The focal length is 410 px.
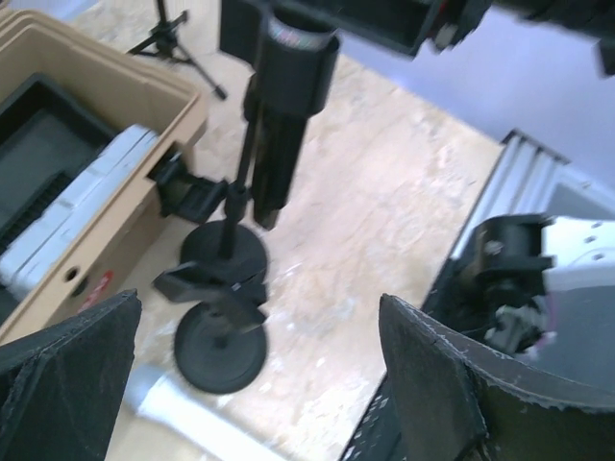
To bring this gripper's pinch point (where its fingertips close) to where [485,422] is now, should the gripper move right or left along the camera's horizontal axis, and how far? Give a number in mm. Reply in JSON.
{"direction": "right", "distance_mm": 49}

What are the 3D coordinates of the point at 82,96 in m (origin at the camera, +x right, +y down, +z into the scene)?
(-0.275, -0.164, 0.486)

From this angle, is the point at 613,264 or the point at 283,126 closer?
the point at 283,126

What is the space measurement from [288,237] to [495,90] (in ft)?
1.343

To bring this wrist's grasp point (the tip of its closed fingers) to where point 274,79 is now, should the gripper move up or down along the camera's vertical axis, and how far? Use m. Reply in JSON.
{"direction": "up", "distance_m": 0.109}

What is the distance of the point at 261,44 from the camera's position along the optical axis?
0.220m

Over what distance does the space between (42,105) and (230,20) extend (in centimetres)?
35.8

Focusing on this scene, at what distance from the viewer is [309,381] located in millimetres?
475

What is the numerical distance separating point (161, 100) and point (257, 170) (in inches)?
8.12

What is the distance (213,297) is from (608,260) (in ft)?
1.156

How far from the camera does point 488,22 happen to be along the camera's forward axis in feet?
1.971

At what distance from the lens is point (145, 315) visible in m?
0.474

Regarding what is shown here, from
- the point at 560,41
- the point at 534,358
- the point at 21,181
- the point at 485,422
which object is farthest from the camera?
the point at 560,41

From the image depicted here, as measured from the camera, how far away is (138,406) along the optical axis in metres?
0.399

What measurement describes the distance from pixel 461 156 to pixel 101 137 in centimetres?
52.1

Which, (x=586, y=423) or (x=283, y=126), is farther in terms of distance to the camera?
(x=283, y=126)

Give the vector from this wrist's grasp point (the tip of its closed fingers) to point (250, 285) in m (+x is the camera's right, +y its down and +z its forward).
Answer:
(-0.024, 0.013, 0.143)

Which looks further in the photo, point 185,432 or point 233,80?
point 233,80

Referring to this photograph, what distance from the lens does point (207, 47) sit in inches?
26.58

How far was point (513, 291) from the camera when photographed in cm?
43.0

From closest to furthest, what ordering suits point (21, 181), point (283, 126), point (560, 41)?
1. point (283, 126)
2. point (21, 181)
3. point (560, 41)

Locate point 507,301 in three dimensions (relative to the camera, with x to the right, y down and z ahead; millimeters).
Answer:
(209, 74, 444)

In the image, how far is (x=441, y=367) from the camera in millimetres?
93

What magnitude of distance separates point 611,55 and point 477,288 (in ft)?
0.958

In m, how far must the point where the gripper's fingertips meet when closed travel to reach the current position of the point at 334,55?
0.146

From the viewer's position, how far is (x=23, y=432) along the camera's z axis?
7.4 centimetres

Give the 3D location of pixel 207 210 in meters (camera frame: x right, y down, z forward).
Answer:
(-0.095, -0.019, 0.386)
